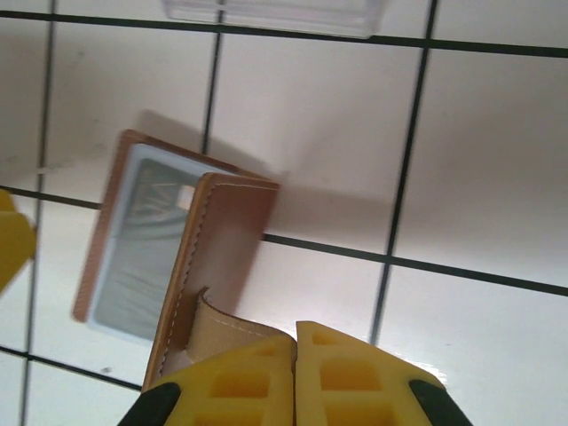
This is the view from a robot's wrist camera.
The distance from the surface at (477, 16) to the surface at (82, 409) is 29.7 cm.
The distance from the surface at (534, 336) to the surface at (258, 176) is 14.8 cm.
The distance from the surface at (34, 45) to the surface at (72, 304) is 15.0 cm.
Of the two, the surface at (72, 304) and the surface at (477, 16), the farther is the surface at (72, 304).
